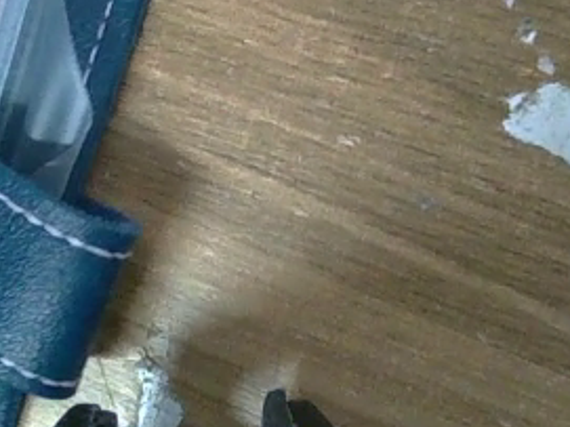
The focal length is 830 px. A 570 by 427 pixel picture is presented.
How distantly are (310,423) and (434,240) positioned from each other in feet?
0.079

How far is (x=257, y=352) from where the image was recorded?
10.0 centimetres

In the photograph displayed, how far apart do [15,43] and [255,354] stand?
47 millimetres

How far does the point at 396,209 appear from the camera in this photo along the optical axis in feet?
0.308

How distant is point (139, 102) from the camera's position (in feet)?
0.329

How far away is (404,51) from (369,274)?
25 mm

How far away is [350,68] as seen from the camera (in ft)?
0.307

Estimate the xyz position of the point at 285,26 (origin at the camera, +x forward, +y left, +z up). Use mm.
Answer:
(95, 0, 22)

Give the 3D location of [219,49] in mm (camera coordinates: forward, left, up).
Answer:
(97, 8, 20)

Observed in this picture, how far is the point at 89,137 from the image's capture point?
0.329 ft

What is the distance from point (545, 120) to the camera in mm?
89

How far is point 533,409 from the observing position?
0.303 ft

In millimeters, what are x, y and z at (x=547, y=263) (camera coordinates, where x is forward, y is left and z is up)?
(91, -27, -5)

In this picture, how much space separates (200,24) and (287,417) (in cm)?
4.6

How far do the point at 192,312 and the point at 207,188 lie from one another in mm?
15

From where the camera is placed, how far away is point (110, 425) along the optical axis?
0.305 feet

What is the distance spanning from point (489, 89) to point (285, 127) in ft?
0.075

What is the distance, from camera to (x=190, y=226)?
10.0cm
